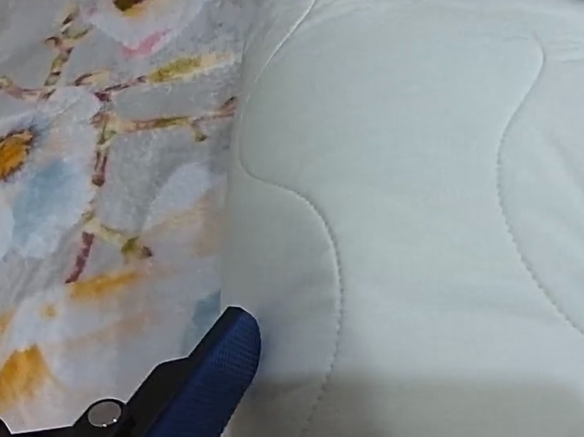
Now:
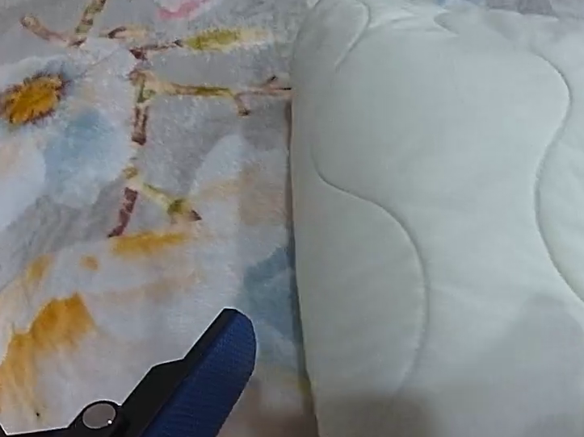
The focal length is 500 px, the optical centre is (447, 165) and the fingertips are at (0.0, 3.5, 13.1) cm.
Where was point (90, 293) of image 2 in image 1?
[48, 342]
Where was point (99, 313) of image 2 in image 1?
[55, 362]
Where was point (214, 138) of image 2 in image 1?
[170, 169]
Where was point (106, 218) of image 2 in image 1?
[64, 265]
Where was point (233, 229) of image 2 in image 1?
[186, 262]
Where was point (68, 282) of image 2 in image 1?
[28, 333]
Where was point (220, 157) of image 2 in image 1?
[175, 188]
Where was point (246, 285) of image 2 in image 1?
[195, 320]
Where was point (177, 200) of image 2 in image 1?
[131, 238]
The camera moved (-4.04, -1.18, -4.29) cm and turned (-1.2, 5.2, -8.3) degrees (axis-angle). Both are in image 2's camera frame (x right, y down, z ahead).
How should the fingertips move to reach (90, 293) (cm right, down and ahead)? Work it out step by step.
Same point in image 1: (48, 342)
Lens distortion: too large to triangulate
Estimated depth ~ 20.2 cm
Right of the camera ~ -18.3 cm
Down from the camera ~ 6.6 cm
Offset = (right, down, depth) - fingertips = (-18.3, 6.6, 20.2) - (0.0, 3.5, 13.1) = (-18.3, 3.1, 7.1) cm
Between the fingers? no
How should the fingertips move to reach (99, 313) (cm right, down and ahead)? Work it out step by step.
Same point in image 1: (55, 362)
Lens distortion: too large to triangulate
Estimated depth ~ 19.7 cm
Right of the camera ~ -17.3 cm
Down from the camera ~ 7.4 cm
Offset = (right, down, depth) - fingertips = (-17.3, 7.4, 19.7) - (0.0, 3.5, 13.1) = (-17.3, 3.9, 6.6) cm
Between the fingers? no
